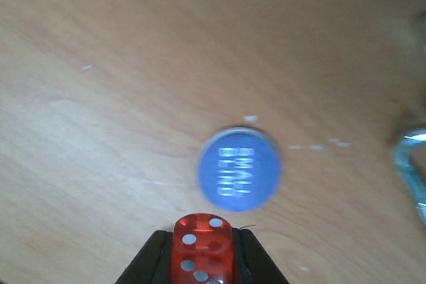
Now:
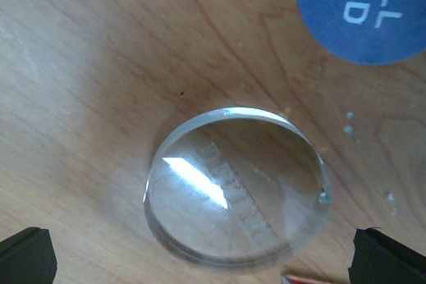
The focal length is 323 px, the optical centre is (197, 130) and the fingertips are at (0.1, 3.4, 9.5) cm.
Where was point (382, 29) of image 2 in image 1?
[243, 197]
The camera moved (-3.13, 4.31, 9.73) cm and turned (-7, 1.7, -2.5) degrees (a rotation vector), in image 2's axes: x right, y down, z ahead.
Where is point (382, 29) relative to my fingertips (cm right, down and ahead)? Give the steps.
In image 1: (243, 197)
Lens distortion: small
Without the rotation = (243, 197) rotated by (7, -1.7, 2.5) degrees = (230, 158)
Disparity in x = 230 - 382 = -152 px
Pixels from centre = 230 - 197 = 33 px
Depth = (focal length * move right - pixels from centre * move ahead) / disparity = (323 * (-3.13) - 33 * 9.73) / (-152) = (-1010.99 - 321.09) / (-152) = -1332.08 / (-152) = 8.8 cm
Right of the camera = (x - centre x) * depth / focal length = (382 - 197) * 8.8 / 323 = 5.0 cm
Down from the camera = (y - centre y) * depth / focal length = (29 - 130) * 8.8 / 323 = -2.8 cm
From the fingertips = (right, down, depth) - fingertips = (5.0, -2.8, 8.8) - (0.1, 3.4, 9.5) = (4.9, -6.2, -0.7) cm
Would closing now pinch that exact spot? no
